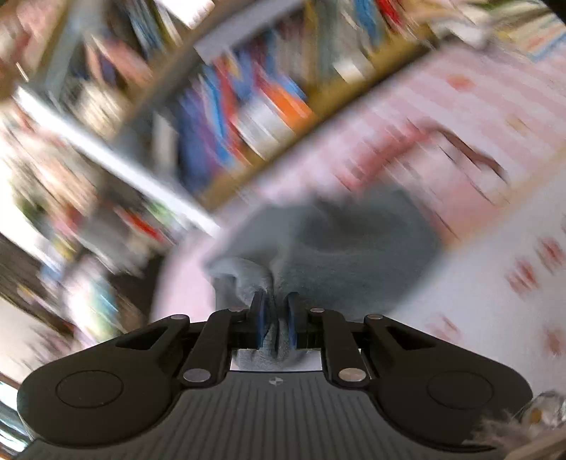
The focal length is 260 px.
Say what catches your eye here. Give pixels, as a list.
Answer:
- grey garment (354, 247)

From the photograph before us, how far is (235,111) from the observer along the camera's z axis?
0.521m

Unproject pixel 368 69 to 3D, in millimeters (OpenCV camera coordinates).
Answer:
(182, -317, 410)

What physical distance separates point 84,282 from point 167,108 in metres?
0.543

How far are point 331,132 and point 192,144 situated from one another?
319mm

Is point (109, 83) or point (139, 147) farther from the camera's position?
point (139, 147)

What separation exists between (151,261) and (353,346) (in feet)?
2.400

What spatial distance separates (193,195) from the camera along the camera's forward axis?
670 millimetres

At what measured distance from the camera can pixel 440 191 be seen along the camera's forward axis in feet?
0.807

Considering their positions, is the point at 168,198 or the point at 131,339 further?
the point at 168,198

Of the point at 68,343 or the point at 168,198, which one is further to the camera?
the point at 68,343

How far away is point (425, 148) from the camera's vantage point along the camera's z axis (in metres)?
0.288

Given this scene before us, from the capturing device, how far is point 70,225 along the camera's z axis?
665mm

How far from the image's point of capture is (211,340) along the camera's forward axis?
0.072 m

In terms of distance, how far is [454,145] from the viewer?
0.834ft

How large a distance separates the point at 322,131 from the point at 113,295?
25.48 inches

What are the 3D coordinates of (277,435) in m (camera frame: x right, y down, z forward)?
(0.001, 0.037, 0.038)

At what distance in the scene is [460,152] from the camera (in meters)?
0.243
